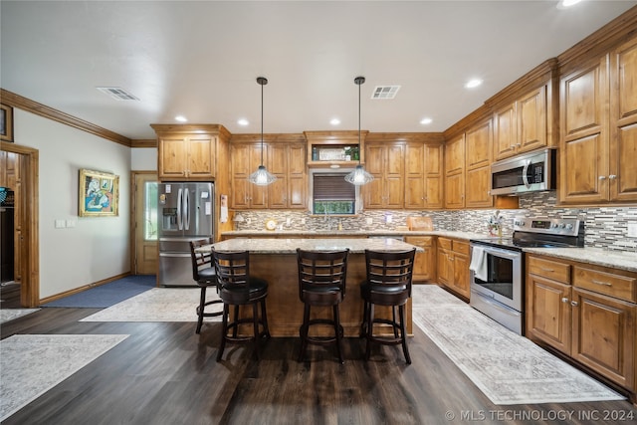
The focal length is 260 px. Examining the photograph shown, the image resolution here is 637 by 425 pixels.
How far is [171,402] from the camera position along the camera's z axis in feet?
5.98

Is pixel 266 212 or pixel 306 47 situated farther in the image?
pixel 266 212

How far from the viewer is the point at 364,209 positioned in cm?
516

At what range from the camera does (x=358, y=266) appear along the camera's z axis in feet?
9.05

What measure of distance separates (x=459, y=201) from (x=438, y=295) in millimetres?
1683

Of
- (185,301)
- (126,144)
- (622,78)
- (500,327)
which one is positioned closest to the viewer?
(622,78)

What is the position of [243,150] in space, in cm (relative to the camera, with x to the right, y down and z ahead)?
(-151, -124, 517)

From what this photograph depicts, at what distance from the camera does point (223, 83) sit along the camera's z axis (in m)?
3.08

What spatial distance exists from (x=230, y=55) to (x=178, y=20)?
532 millimetres

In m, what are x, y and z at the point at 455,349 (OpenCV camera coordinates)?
(1.33, 1.33, 2.49)

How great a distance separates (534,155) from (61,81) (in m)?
5.55

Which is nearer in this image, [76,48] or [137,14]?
[137,14]

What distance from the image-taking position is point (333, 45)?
93.4 inches

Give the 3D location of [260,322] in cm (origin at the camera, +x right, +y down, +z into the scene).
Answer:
(-61, 115, 267)

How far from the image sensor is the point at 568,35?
2.29 m

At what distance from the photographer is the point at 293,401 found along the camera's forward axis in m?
1.83

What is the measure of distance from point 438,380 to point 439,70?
301 cm

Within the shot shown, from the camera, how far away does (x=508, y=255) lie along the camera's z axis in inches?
112

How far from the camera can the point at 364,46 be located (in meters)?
2.39

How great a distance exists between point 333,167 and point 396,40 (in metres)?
2.83

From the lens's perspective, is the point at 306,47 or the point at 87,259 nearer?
the point at 306,47

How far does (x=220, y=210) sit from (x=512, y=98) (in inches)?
185

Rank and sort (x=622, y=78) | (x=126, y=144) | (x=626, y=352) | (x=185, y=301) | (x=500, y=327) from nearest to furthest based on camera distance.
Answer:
(x=626, y=352), (x=622, y=78), (x=500, y=327), (x=185, y=301), (x=126, y=144)
